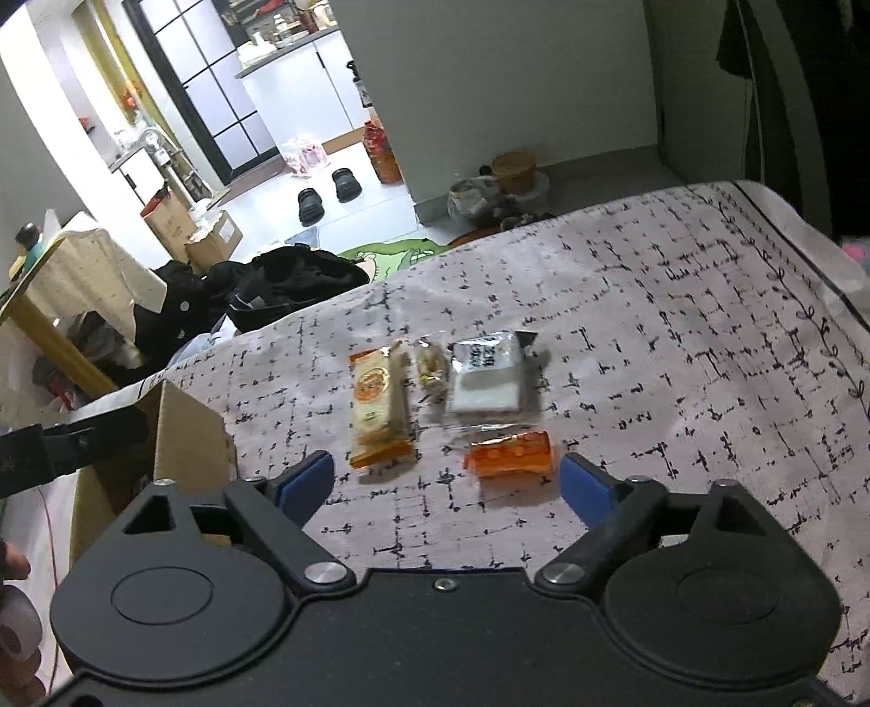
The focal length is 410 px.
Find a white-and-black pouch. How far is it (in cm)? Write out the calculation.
Position in the image: (487, 378)
Opposite edges: (488, 334), (492, 427)
Size in pixels = √((492 − 488)² + (427 − 334)²) = 93 px
Actual size ≈ 6.7 cm
Distance = focal length × actual size ÷ size in pixels = 410 × 6.7 ÷ 93 = 29.5 cm
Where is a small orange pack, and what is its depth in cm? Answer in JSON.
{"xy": [511, 454], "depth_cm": 23.9}
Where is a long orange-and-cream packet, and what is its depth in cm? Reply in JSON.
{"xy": [379, 405], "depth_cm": 29.3}
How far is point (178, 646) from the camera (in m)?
0.034
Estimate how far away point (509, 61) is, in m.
0.945
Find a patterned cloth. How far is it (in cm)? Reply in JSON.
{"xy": [680, 305], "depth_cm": 26.9}
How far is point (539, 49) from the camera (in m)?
0.914
